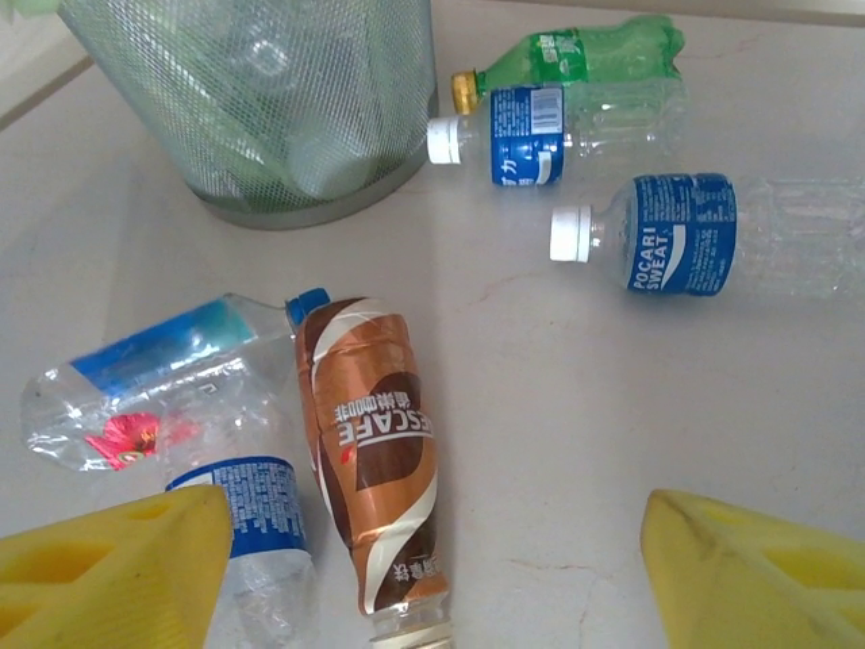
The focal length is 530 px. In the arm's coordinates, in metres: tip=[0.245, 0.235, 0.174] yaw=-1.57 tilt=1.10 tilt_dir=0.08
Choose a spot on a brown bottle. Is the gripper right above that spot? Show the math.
Brown bottle: at (372, 453)
Spot straight below the gripper: (490, 628)
Offset right in the picture ~ -0.042 m
Offset up in the picture ~ 0.058 m
Picture right, in the arm's axes = (cos(yaw), sin(yaw)) = (cos(-1.57), sin(-1.57)) = (0.001, -1.000)
Picture up, in the arm's axes = (-sin(yaw), cos(yaw)) = (1.000, 0.001)
Move = offset right * picture right + offset up * picture up = -0.042 * (0.001, -1.000) + 0.058 * (1.000, 0.001) = (0.058, 0.042) m
Goal = tip + move = (0.245, 0.235) + (0.058, 0.042) = (0.303, 0.277) m
Length of the move = sqrt(0.058**2 + 0.042**2) = 0.072 m
Lined up (within 0.02 m)? 0.072 >= 0.02, so no
